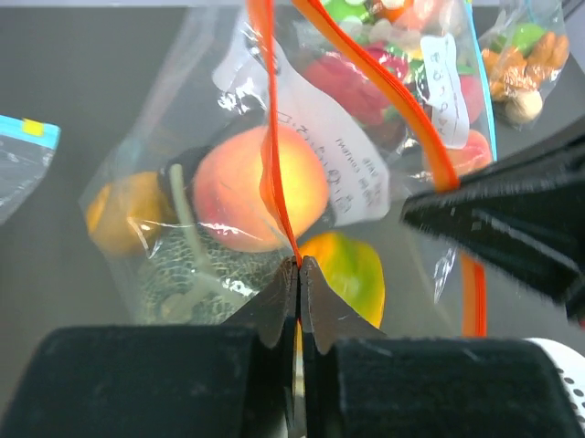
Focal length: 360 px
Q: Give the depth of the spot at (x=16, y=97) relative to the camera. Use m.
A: 0.366 m
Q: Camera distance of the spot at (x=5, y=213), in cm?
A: 23.9 cm
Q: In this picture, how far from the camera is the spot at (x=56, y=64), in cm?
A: 39.0 cm
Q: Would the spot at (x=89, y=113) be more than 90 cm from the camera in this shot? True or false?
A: False
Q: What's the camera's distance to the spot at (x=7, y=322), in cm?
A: 29.3 cm
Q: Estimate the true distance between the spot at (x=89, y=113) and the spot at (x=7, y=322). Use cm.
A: 21.7 cm
